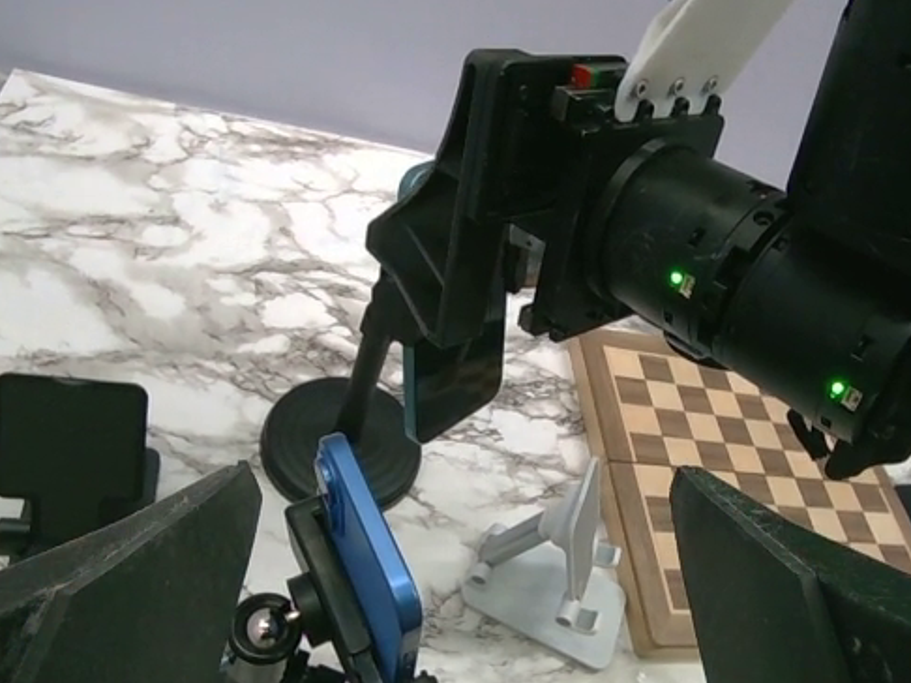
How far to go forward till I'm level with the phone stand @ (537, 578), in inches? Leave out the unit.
5.6
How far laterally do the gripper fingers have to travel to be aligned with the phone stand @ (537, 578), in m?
right 0.036
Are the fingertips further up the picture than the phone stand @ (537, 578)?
yes
